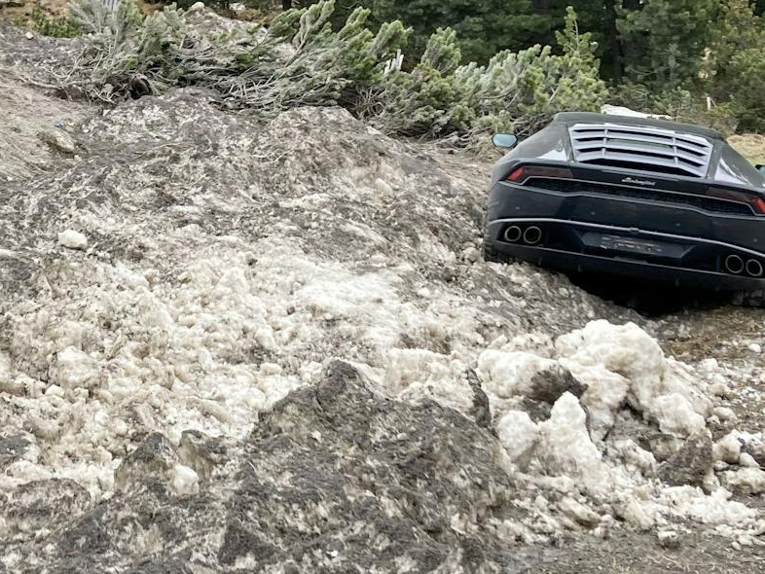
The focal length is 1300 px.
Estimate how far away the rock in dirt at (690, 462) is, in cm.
566.8
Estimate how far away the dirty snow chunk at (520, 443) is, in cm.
548.8
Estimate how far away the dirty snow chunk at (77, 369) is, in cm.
584.4
